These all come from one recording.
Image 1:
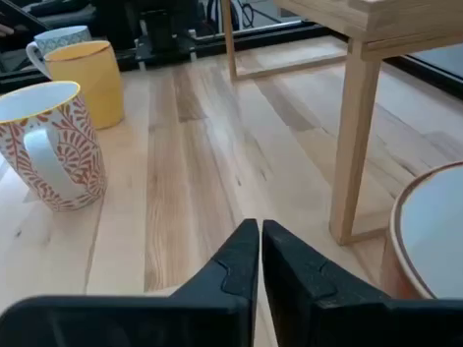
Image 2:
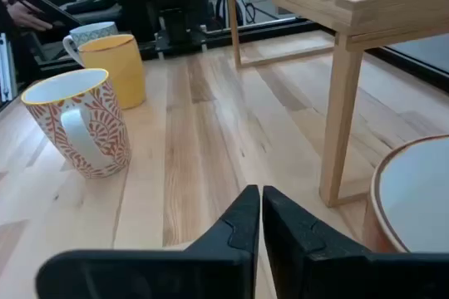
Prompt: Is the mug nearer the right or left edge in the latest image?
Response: left

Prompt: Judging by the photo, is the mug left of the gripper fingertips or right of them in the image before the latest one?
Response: left

